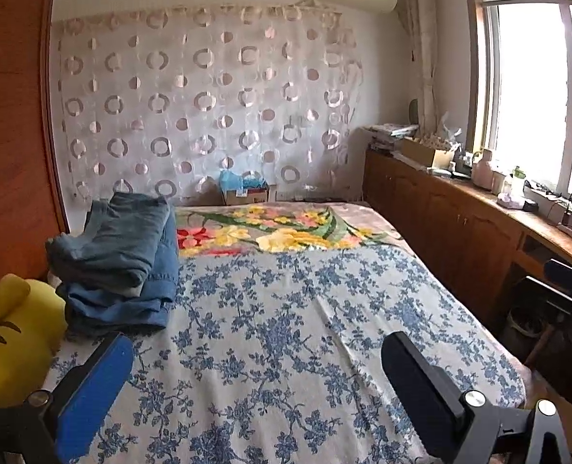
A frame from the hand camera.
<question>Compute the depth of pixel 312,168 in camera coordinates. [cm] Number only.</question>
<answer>224</answer>
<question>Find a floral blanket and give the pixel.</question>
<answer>274,232</answer>
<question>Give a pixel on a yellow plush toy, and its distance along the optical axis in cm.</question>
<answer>8,343, 35 centimetres</answer>
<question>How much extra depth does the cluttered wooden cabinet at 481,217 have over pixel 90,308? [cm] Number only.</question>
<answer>101</answer>
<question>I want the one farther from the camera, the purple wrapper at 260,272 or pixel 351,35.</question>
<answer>Can't see any purple wrapper.</answer>
